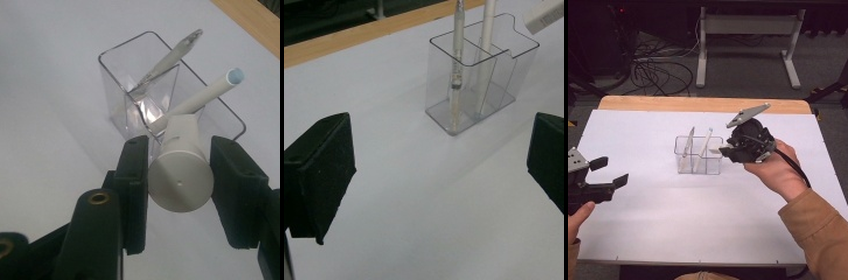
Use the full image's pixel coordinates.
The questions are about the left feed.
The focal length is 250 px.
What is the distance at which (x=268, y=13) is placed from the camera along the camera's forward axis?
1.418 ft

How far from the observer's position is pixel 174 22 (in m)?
0.387

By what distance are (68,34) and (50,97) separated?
10.8 cm

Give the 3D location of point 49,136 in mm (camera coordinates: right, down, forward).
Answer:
(-104, -3, 296)

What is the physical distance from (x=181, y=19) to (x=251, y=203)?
38.2cm

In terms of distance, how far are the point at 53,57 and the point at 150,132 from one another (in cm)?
21.2

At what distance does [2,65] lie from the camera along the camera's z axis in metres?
0.335

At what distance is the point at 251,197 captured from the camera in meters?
0.071

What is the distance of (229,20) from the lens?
39.5cm

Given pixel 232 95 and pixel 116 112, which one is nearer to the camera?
pixel 116 112

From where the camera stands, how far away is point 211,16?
0.396m

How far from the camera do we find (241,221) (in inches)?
2.88

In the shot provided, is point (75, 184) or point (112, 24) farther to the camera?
point (112, 24)

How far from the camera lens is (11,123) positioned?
301 mm

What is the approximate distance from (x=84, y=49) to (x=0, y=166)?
0.610 ft

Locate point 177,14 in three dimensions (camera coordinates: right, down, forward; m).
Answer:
(0.060, -0.197, 0.395)

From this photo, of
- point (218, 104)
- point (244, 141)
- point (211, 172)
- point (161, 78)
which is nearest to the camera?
point (211, 172)

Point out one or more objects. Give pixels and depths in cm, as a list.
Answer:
- clip [169, 58]: 21.9 cm
